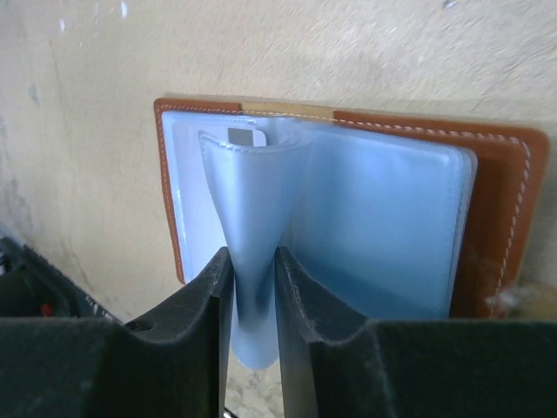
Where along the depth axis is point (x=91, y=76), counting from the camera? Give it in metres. Depth: 0.220 m.
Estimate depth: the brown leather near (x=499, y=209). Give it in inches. Looks like 4.0 in.
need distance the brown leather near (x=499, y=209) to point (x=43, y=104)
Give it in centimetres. Somewhere around 30.4 cm.
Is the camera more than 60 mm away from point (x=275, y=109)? Yes
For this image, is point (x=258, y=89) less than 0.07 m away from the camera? No
